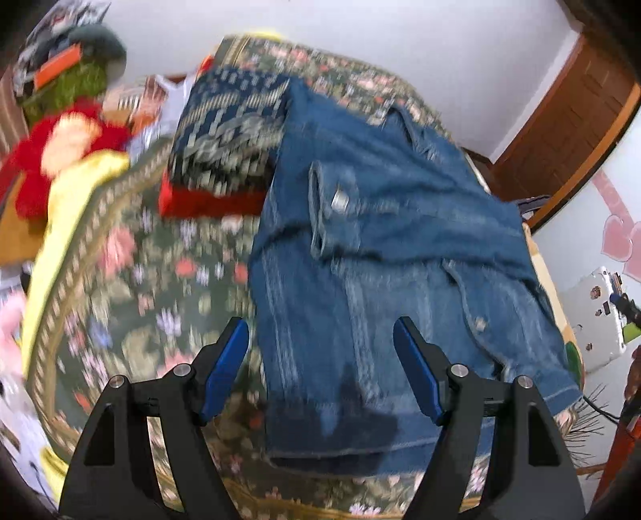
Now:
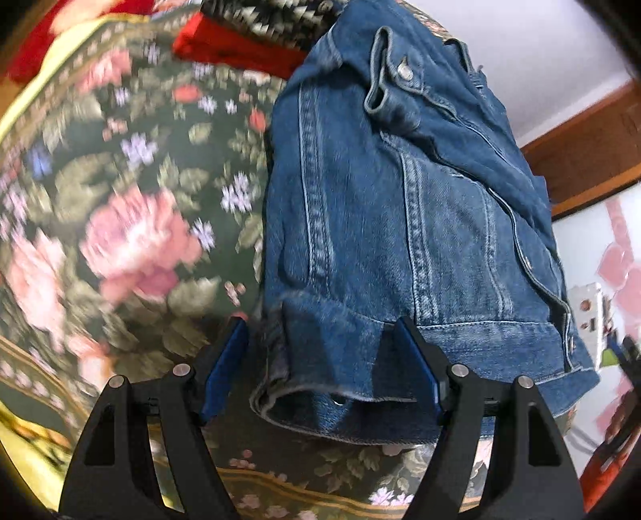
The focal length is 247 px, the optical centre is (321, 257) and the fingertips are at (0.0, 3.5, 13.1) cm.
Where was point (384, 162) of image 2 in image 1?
[333, 290]
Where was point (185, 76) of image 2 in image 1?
[179, 247]
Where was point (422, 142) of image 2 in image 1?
[367, 254]
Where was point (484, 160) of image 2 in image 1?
[434, 236]
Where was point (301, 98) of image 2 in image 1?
[264, 260]
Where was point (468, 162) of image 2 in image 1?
[415, 250]
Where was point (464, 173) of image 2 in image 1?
[411, 263]
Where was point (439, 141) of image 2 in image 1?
[383, 247]
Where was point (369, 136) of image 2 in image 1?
[320, 270]
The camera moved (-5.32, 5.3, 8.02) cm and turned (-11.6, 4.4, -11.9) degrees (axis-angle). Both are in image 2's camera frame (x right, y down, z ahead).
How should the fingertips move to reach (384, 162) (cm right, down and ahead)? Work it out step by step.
Same point in image 1: (333, 290)
Lens distortion: too large to triangulate
Depth ~ 15.0 cm
Right of the camera ~ 4.2 cm
Down from the camera ~ -6.3 cm
From the fingertips = (right, down, depth) - fingertips = (4.2, -6.3, 15.0) - (0.0, 3.5, 13.1) = (4.2, -9.8, 1.9) cm
If I closed now, would that point be between the fingertips? no
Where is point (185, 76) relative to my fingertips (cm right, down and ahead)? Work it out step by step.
Same point in image 1: (179, 247)
Lens distortion: too large to triangulate
Depth ~ 13.6 cm
Right of the camera ~ -11.1 cm
Down from the camera ~ -14.8 cm
From the fingertips = (right, down, depth) - fingertips = (-11.1, -14.8, 13.6) - (0.0, 3.5, 13.1) = (-11.1, -18.3, 0.5) cm
If I closed now, would that point be between the fingertips? no
